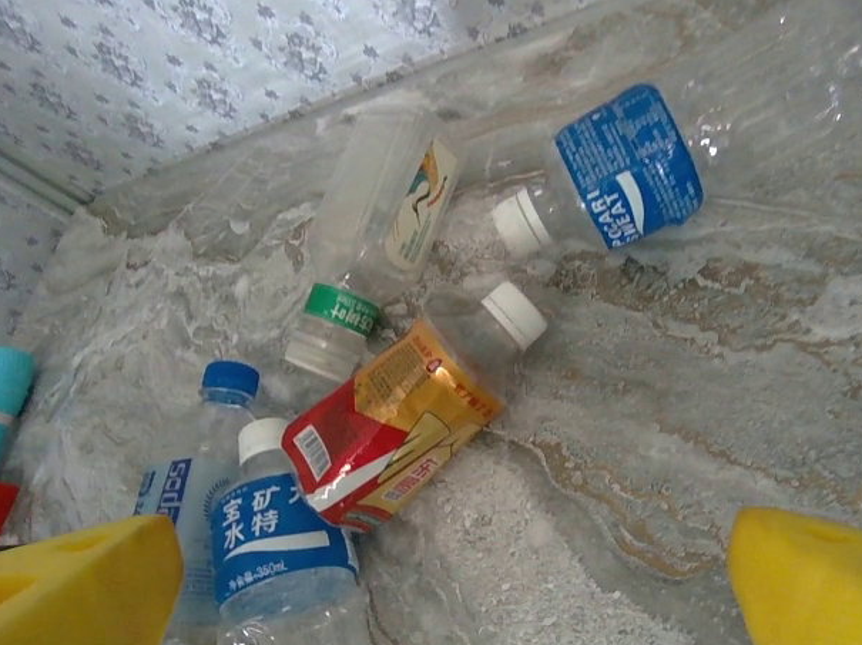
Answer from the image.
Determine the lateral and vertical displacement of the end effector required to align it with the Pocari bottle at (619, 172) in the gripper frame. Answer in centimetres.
Right: 7.1cm, up: 3.2cm.
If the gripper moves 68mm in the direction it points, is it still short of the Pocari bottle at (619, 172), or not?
Yes.
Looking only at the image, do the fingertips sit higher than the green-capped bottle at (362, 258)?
No.
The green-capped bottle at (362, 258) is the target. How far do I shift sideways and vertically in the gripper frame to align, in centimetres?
Left: 4.7cm, down: 2.2cm.
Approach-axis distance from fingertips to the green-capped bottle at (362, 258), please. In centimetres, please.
22.1cm.
